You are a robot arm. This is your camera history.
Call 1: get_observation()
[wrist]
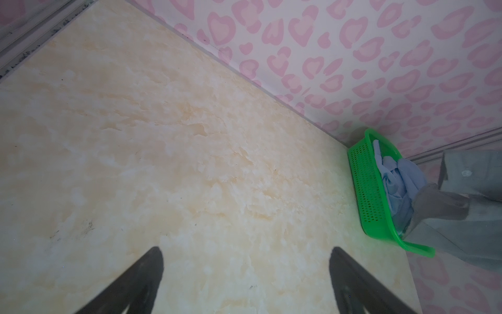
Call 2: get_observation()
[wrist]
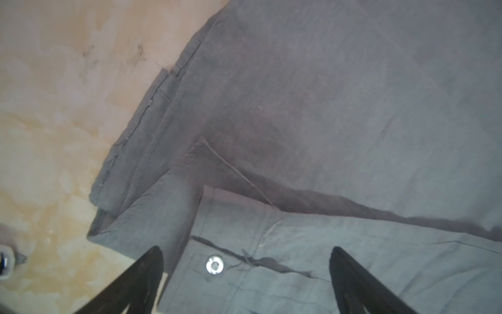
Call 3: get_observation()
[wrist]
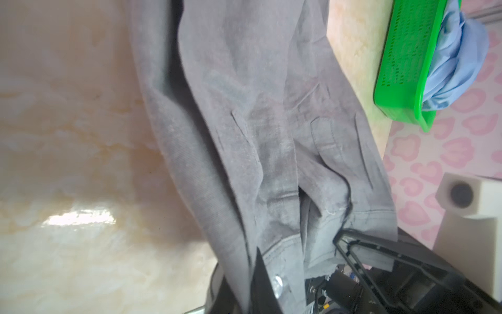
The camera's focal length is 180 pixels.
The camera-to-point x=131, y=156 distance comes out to 5.7 inches.
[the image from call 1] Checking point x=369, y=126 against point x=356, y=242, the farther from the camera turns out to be point x=369, y=126.
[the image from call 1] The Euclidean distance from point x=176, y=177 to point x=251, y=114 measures 10.2 inches.
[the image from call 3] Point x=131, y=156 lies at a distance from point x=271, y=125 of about 4.9 inches.
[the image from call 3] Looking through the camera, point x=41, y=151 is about 4.5 inches away.
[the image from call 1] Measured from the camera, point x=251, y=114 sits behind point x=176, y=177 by 6.4 inches.
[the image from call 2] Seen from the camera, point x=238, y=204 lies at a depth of 5.4 inches.
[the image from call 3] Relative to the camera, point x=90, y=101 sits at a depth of 4.9 inches.
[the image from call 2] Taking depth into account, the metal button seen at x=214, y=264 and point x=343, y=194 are 4.7 inches apart.
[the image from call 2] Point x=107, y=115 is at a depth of 4.9 inches.
